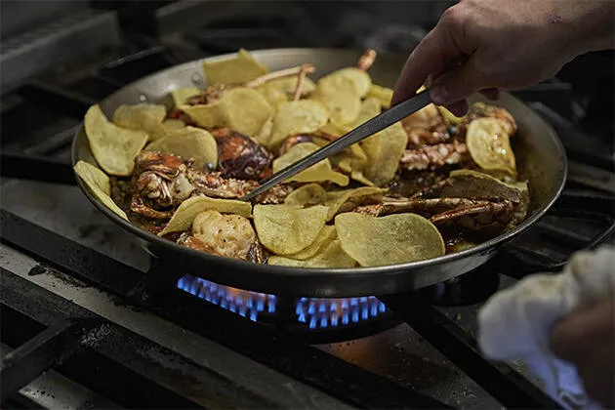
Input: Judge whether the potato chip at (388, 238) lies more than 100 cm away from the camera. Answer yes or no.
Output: No.
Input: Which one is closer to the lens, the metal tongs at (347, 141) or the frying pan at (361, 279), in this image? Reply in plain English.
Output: The frying pan is nearer.
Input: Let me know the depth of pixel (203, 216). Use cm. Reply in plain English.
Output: The camera is 77.8 cm from pixel (203, 216).
